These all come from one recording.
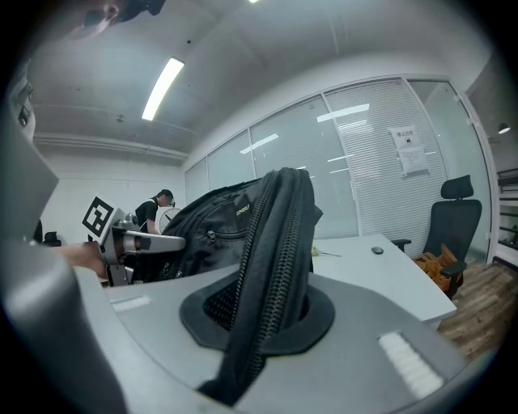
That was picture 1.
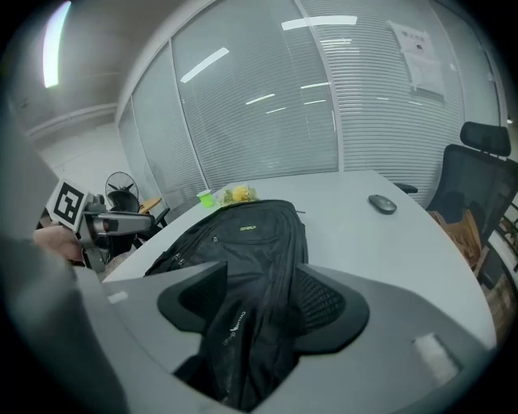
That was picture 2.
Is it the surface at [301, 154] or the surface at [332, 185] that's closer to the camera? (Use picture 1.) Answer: the surface at [332, 185]
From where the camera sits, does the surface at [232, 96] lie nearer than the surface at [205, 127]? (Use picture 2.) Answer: yes
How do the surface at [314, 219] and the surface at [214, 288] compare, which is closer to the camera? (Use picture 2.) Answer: the surface at [214, 288]
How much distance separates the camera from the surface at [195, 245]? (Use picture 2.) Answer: 0.28 metres
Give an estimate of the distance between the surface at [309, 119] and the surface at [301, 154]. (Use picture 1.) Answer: 0.45 metres
